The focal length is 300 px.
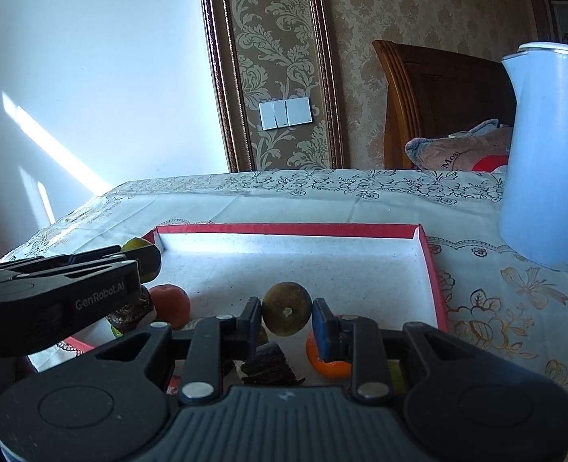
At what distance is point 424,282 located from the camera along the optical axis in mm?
238

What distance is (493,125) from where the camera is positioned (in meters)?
1.167

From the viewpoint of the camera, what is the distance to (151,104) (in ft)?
2.711

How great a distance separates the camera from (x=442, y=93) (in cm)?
106.7

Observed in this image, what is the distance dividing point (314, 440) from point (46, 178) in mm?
1120

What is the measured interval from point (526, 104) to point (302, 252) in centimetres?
29.8

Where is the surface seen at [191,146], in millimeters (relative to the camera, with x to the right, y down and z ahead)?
(-301, -277, 923)

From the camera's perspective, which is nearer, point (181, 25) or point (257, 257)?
point (257, 257)

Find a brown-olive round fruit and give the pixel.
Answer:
(286, 308)

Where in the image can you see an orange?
(330, 367)

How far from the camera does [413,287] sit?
0.244 metres

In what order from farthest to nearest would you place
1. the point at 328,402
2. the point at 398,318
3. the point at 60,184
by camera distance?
the point at 60,184, the point at 398,318, the point at 328,402

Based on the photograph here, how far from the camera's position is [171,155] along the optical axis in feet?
3.012

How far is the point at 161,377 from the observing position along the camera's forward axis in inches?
2.72

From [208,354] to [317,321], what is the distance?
53 mm

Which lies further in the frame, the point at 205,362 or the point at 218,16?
the point at 218,16

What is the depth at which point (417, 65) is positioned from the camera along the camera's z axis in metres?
1.006

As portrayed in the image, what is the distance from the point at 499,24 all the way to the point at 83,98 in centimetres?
228.9

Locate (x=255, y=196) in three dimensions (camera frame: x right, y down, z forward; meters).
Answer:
(-0.047, -0.057, 0.503)
